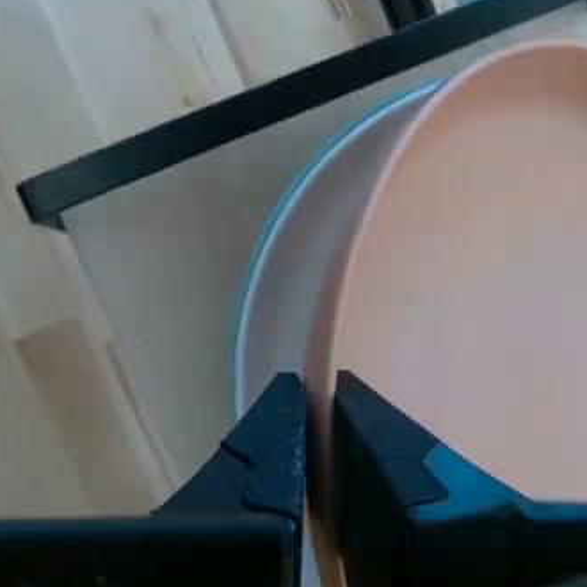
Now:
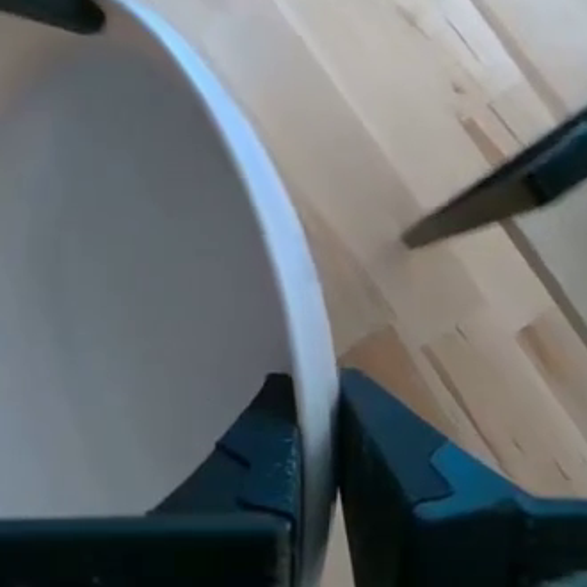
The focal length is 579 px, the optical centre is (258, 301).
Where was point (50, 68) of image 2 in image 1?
out of view
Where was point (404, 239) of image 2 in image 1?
hidden
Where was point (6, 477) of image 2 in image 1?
out of view
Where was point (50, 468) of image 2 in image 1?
out of view
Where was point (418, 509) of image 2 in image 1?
on the gripper
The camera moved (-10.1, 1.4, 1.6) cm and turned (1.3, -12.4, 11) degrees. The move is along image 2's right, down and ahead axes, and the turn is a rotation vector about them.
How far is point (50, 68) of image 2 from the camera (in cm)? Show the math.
Match in image 1: out of view, so can't triangulate
Depth by eye ≈ 14.2 cm
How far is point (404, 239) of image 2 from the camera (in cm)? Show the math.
Match in image 1: hidden, so can't triangulate
Depth by eye ≈ 32.1 cm
